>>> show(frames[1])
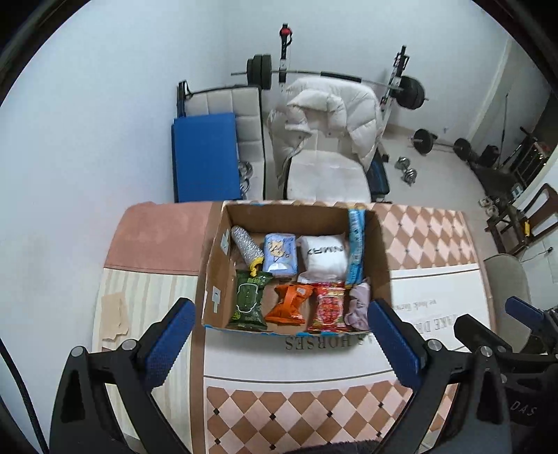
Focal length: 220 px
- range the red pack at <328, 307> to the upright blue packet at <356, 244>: 13.9cm
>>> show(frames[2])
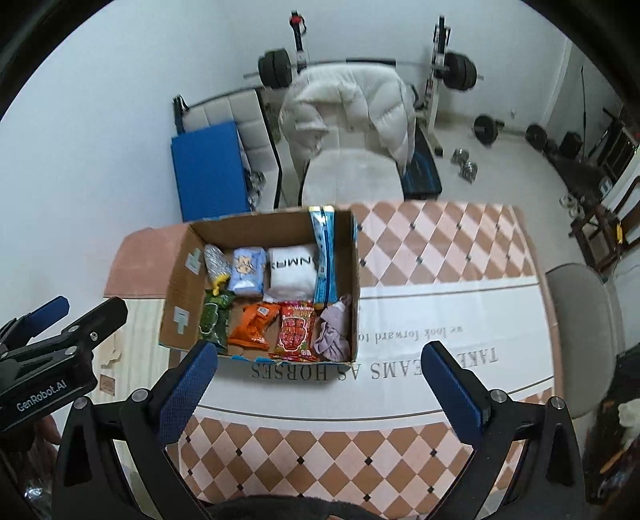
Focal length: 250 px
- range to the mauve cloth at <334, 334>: 38.4cm
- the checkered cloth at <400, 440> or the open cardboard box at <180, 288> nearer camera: the checkered cloth
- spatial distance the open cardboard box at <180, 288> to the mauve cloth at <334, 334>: 30.5cm
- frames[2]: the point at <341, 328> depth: 38.6cm
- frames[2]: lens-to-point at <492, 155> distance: 158.0cm
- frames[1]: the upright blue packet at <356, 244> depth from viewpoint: 41.5cm
